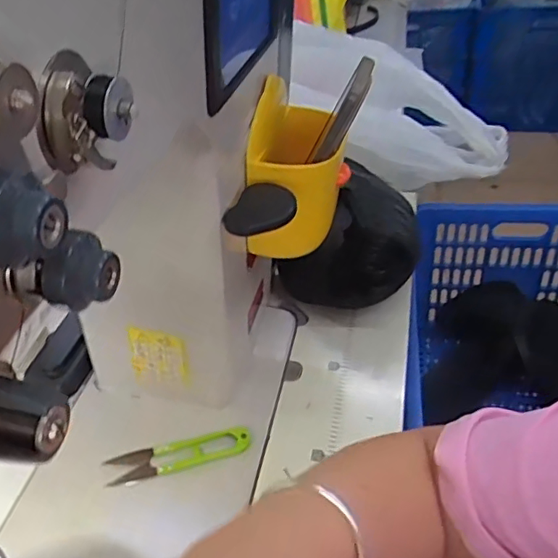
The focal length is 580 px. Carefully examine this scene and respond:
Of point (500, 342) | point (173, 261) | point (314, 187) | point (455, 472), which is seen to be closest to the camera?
point (455, 472)

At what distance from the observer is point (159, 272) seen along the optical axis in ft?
1.336

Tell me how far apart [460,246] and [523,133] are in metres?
1.178

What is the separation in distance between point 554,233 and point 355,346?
60.5cm

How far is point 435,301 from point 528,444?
0.875 meters

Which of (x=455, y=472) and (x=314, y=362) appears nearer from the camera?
(x=455, y=472)

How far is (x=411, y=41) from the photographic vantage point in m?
2.095

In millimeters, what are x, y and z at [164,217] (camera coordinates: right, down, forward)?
(-76, -42, 389)

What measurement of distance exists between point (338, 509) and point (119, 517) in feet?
0.793

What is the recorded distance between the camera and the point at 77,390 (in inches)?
21.06

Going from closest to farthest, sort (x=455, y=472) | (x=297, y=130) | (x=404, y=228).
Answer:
1. (x=455, y=472)
2. (x=297, y=130)
3. (x=404, y=228)

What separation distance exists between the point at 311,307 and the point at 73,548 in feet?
1.015

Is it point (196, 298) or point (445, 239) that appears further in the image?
point (445, 239)

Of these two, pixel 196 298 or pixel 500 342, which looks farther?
pixel 500 342

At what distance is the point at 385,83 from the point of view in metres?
0.754

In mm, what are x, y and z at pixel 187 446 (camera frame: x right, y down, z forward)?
(-78, 143, 496)

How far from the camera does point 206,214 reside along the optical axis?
15.66 inches

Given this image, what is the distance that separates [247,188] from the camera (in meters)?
0.431

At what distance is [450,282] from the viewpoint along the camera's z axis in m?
1.126

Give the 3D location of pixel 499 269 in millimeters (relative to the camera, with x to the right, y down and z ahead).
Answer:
(414, -17, 1088)

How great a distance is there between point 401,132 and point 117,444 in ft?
1.640

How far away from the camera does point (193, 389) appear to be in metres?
0.514

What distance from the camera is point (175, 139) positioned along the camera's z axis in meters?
0.355
